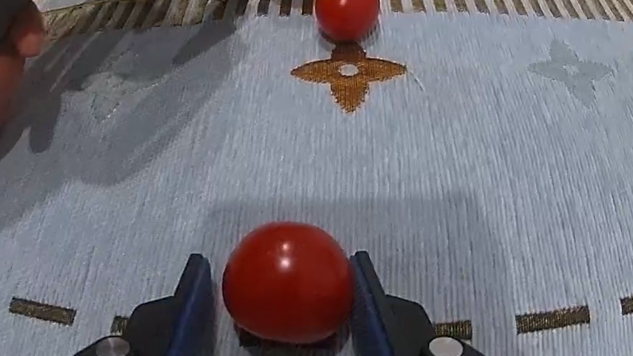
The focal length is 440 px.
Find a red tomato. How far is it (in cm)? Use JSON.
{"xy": [288, 287], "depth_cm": 9.7}
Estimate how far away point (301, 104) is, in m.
0.166
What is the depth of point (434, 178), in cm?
14.0
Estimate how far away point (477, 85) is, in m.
0.161
